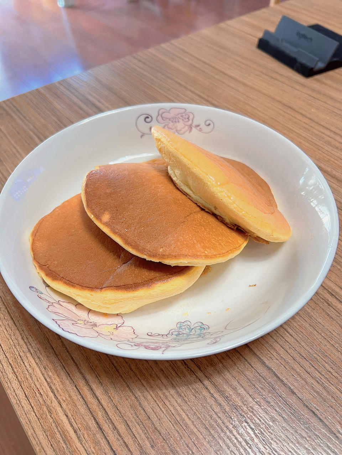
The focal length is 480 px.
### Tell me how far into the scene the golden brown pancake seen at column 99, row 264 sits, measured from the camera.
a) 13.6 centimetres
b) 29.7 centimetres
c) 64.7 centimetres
b)

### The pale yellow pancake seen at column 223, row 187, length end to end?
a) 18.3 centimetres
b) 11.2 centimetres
b)

